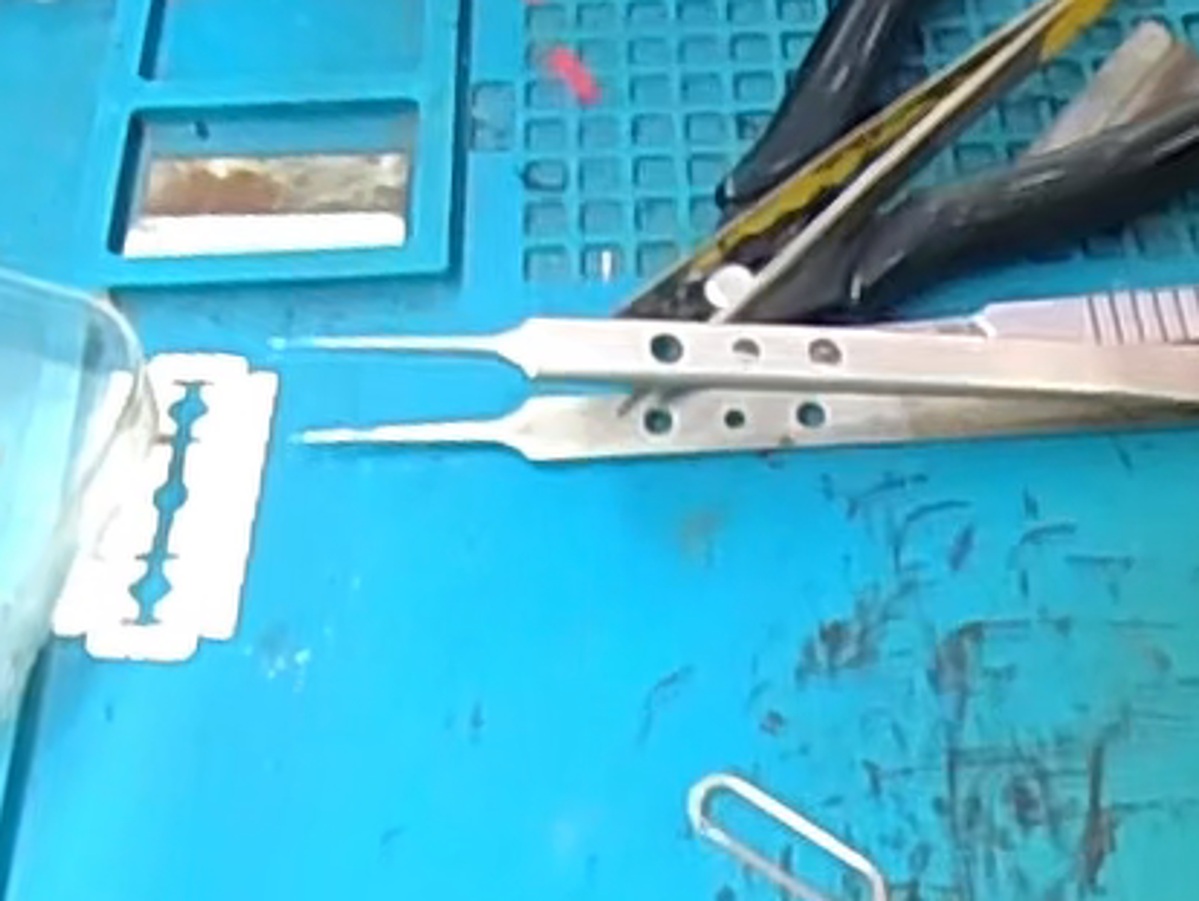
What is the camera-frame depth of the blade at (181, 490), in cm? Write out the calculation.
Opposite edges: (245, 358), (129, 664)
Physical span parallel to the image plane ≈ 4.2 cm
Span in the image = sqrt((245 - 129)^2 + (664 - 358)^2) = 327 px
Focal length ≈ 1780 px
Distance = focal length * physical span / span in the image = 1780 * 4.2 / 327 = 22.9 cm
